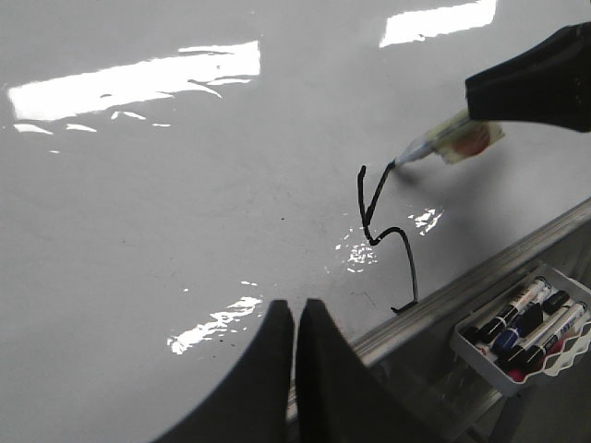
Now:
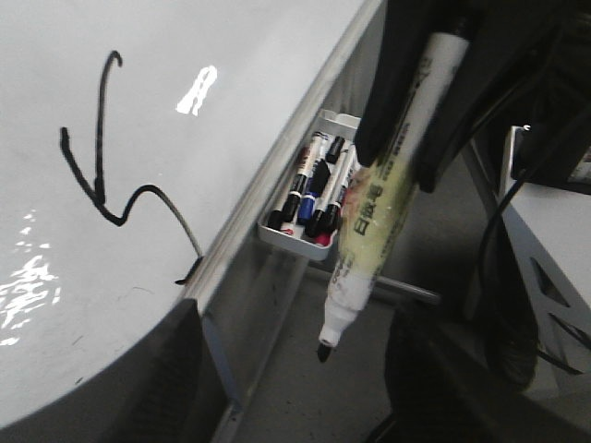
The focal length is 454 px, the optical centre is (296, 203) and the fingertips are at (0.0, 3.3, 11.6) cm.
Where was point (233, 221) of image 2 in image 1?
[450, 289]
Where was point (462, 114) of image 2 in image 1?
out of view
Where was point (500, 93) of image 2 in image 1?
out of view
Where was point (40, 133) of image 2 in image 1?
[350, 163]
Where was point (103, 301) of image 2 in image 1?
[343, 288]
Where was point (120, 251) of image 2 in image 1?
[365, 262]
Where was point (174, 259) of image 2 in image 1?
[397, 290]
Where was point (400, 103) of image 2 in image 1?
out of view
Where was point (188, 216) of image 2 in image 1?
[418, 265]
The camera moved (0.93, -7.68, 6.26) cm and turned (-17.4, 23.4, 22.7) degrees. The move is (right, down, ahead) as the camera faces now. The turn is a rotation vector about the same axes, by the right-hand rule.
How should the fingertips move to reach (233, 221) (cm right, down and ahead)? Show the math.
Match in image 1: (450, 289)
Lens distortion: small
Corrected for the turn = (450, 289) rotated by (17.4, -23.4, -22.7) degrees = (255, 124)
Disparity in y = 124 − 221 = -97 px
Pixels from centre = 124 − 203 = -79 px
Depth = (focal length × move down − pixels from centre × move ahead) / disparity = (454 × (-7.68) − (-79) × 6.26) / (-97) = (-3486.72 − (-494.54)) / (-97) = -2992.18 / (-97) = 30.8 cm
Right of the camera = (x − centre x) × depth / focal length = (233 − 296) × 30.8 / 454 = -4.3 cm
Down from the camera = (y − centre y) × depth / focal length = (221 − 203) × 30.8 / 454 = 1.2 cm
From the fingertips = (right, down, depth) − fingertips = (-4.3, 1.2, 30.8) − (0.0, 3.3, 11.6) = (-4.3, -2.1, 19.2) cm
Between the fingers? no
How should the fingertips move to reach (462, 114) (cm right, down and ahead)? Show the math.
Match in image 1: out of view, so can't triangulate
Estimated depth ≈ 13.9 cm
Right of the camera = (x − centre x) × depth / focal length = (462 − 296) × 13.9 / 454 = 5.1 cm
Down from the camera = (y − centre y) × depth / focal length = (114 − 203) × 13.9 / 454 = -2.7 cm
From the fingertips = (right, down, depth) − fingertips = (5.1, -2.7, 13.9) − (0.0, 3.3, 11.6) = (5.1, -6.0, 2.3) cm
Between the fingers? no
